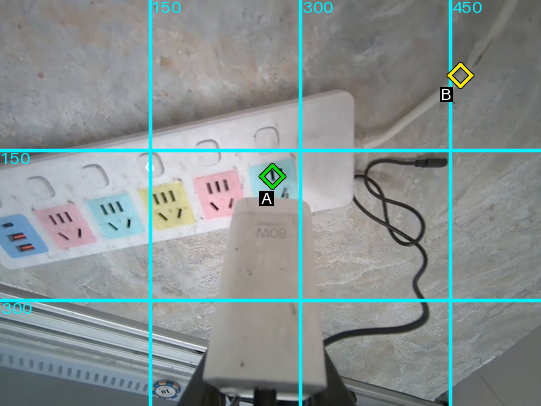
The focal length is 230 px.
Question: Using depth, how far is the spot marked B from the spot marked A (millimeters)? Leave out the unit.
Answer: 163

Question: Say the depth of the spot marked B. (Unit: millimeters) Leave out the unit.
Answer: 183

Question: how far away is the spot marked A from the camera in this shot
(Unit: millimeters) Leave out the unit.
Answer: 174

